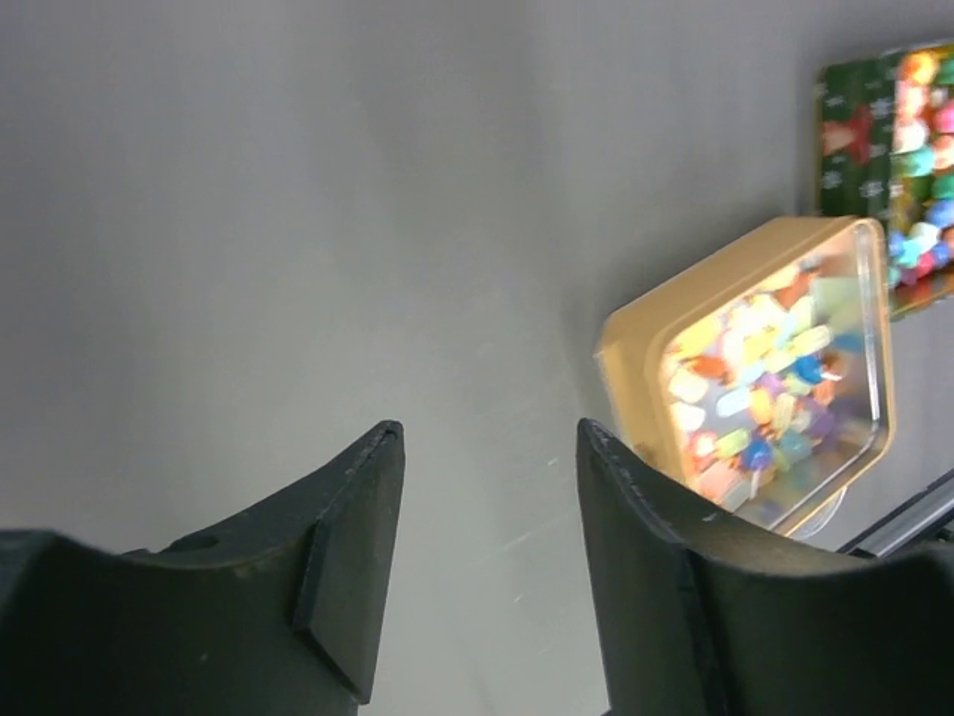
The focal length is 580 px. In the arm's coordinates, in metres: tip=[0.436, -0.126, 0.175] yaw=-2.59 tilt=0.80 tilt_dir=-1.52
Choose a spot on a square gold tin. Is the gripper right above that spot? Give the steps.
Square gold tin: pixel (634, 366)
Where the gripper would land: (354, 347)
Offset right in the image ~ 0.150 m
Offset up in the image ~ -0.018 m
Image right, in the arm's axes = (cos(yaw), sin(yaw)) = (cos(-2.59), sin(-2.59)) = (-0.852, -0.524)
Image up, in the arm's axes = (-sin(yaw), cos(yaw)) = (0.524, -0.852)
Move = offset right * image right + offset up * image up = 0.150 * (-0.852, -0.524) + (-0.018) * (0.524, -0.852) = (-0.137, -0.063) m
New position = tip + move = (0.436, -0.126) + (-0.137, -0.063) = (0.299, -0.189) m
Distance to move = sqrt((-0.137)**2 + (-0.063)**2) = 0.151 m
Lined up (within 0.02 m)? 0.151 >= 0.02, so no
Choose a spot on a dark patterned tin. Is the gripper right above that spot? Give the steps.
Dark patterned tin: pixel (844, 134)
Where the gripper would land: (354, 347)
Offset right in the image ~ 0.316 m
Offset up in the image ~ 0.119 m
Image right, in the arm's axes = (cos(yaw), sin(yaw)) = (cos(-2.59), sin(-2.59)) = (-0.852, -0.524)
Image up, in the arm's axes = (-sin(yaw), cos(yaw)) = (0.524, -0.852)
Move = offset right * image right + offset up * image up = 0.316 * (-0.852, -0.524) + 0.119 * (0.524, -0.852) = (-0.207, -0.267) m
New position = tip + move = (0.436, -0.126) + (-0.207, -0.267) = (0.229, -0.393) m
Distance to move = sqrt((-0.207)**2 + (-0.267)**2) = 0.338 m
Lined up (within 0.02 m)? 0.338 >= 0.02, so no
